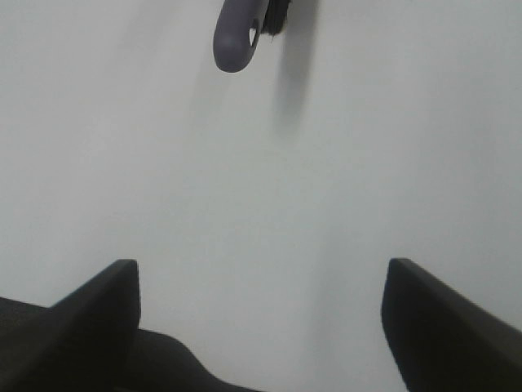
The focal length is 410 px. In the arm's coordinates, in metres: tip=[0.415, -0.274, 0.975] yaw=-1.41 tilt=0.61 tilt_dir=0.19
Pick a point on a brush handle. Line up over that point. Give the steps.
Brush handle: pixel (241, 15)
Going straight down, the gripper lands at: (260, 286)
Offset right in the image ≈ -0.011 m
Offset up in the image ≈ 0.174 m
Image right, in the arm's axes = (cos(yaw), sin(yaw)) = (cos(-1.41), sin(-1.41)) = (0.160, -0.987)
Image up, in the arm's axes = (-sin(yaw), cos(yaw)) = (0.987, 0.160)
Move = offset right × image right + offset up × image up = -0.011 × (0.160, -0.987) + 0.174 × (0.987, 0.160) = (0.170, 0.039) m
New position = tip + move = (0.415, -0.274) + (0.170, 0.039) = (0.585, -0.235) m
Distance to move = √(0.170² + 0.039²) = 0.174 m
Lined up to begin with (within 0.02 m)? 0.174 ≥ 0.02, so no
